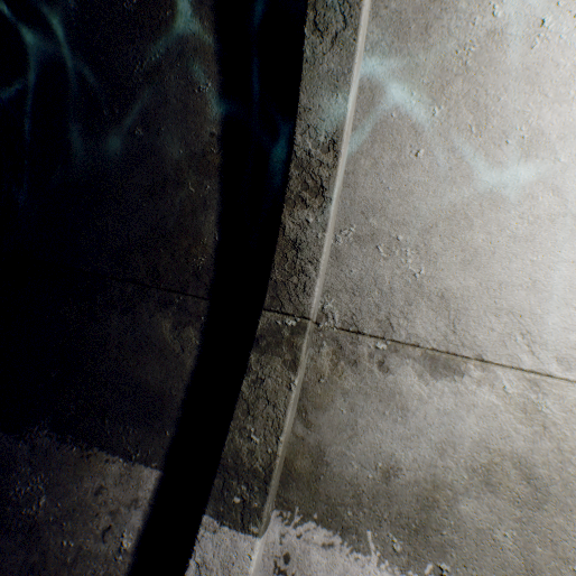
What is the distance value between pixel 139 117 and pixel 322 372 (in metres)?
1.89

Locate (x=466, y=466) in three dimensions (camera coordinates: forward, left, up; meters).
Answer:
(1.75, -0.83, -0.83)

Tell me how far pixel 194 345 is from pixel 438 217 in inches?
60.0

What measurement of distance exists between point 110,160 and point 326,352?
72.1 inches

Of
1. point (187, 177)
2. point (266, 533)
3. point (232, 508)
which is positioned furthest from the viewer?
point (187, 177)

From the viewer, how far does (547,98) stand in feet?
5.37

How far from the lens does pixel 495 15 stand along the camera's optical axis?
1.54 meters

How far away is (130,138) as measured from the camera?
2.21 meters

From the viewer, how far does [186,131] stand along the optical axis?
6.95 ft

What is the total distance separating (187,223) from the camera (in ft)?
7.21

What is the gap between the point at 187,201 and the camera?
219cm

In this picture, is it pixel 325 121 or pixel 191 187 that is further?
pixel 191 187

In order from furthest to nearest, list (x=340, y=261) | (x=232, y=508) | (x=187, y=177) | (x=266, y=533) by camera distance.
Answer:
(x=187, y=177), (x=340, y=261), (x=266, y=533), (x=232, y=508)

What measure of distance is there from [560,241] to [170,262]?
83.9 inches

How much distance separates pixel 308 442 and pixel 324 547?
43 cm

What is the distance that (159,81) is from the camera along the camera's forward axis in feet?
6.75

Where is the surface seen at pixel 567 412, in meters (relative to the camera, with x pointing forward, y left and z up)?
(1.75, -1.32, -0.58)

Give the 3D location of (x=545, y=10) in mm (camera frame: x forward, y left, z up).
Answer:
(1494, -1122, 1213)

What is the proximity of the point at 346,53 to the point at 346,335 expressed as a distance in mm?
1393

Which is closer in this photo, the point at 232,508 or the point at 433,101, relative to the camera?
the point at 232,508

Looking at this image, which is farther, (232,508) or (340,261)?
(340,261)

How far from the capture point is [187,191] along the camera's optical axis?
7.17 feet

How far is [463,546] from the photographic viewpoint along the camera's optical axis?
1646 mm
